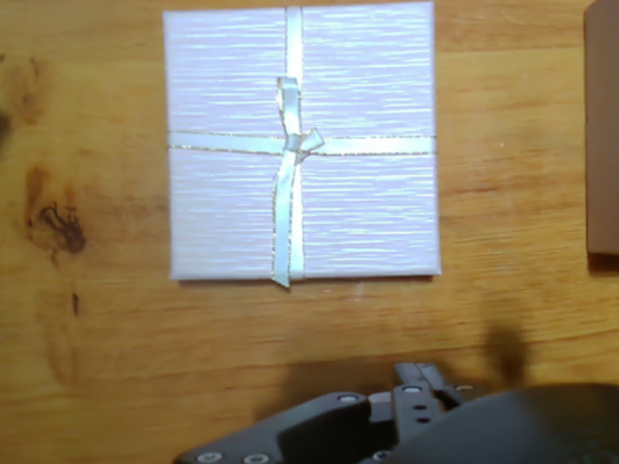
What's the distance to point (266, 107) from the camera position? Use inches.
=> 13.4 inches
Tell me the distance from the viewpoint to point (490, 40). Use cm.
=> 37.2 centimetres
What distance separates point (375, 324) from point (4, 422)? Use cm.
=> 23.3 centimetres
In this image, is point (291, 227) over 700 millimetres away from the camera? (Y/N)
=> N
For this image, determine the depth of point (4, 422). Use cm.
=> 37.4 centimetres
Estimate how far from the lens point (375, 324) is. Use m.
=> 0.369 metres
